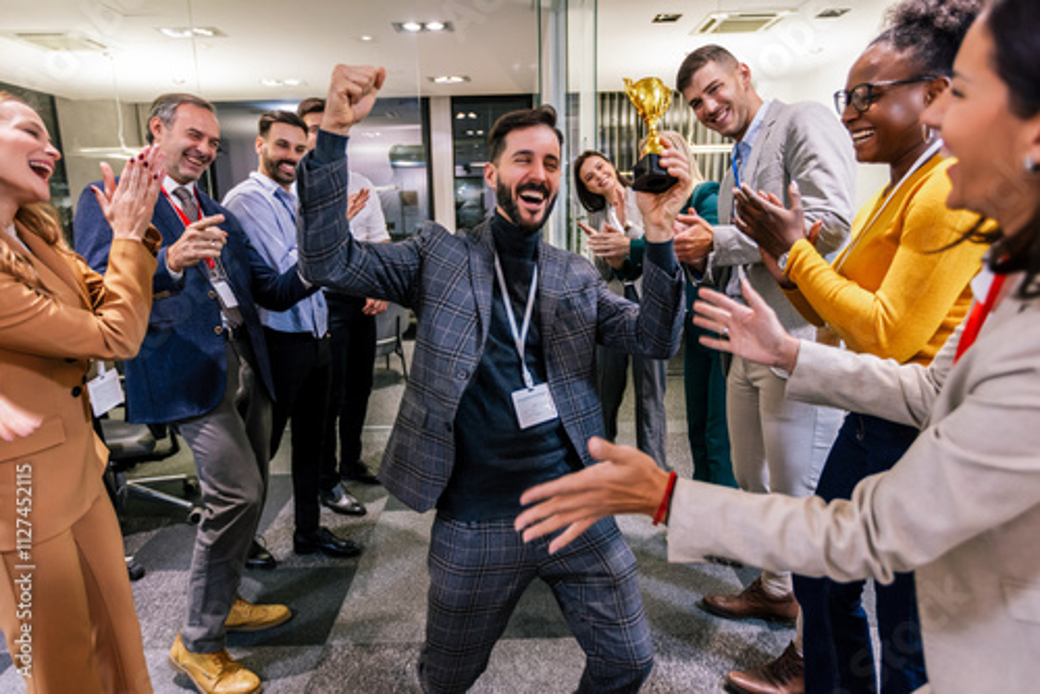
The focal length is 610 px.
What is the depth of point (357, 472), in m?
3.459
